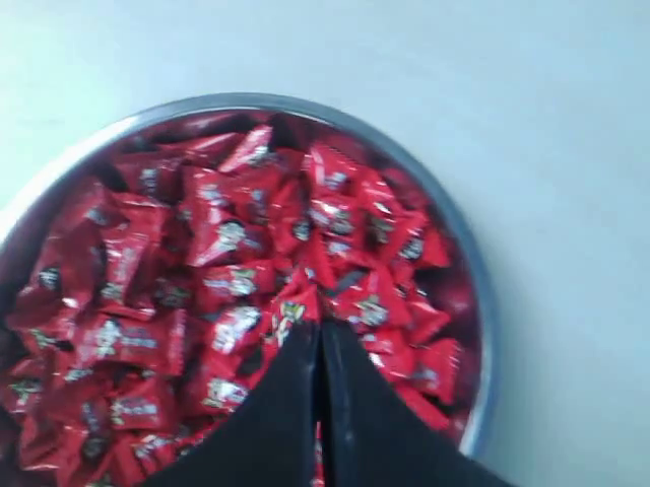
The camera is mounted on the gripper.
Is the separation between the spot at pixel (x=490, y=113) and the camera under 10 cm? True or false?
false
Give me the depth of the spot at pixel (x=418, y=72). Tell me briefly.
Roughly 27.5 cm from the viewpoint.
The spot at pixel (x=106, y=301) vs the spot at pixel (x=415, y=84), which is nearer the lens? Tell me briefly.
It's the spot at pixel (x=106, y=301).
